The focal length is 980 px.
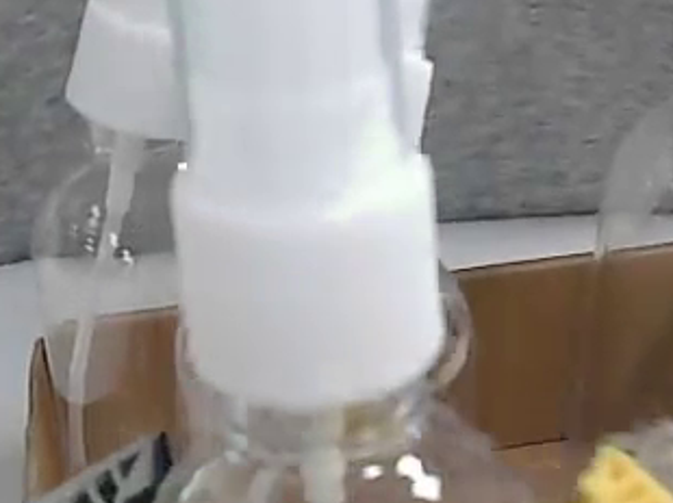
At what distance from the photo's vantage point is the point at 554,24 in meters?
0.354

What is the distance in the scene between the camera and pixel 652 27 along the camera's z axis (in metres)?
0.359

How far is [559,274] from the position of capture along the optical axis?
25.0 cm

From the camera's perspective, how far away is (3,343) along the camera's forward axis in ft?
1.080

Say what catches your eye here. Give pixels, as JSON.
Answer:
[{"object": "box", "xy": [574, 334]}, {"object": "bottle", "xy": [302, 282]}]

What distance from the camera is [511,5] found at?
347 millimetres

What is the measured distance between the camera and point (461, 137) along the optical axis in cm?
37.1

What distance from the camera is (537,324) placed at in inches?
10.06

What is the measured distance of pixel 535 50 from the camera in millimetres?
358
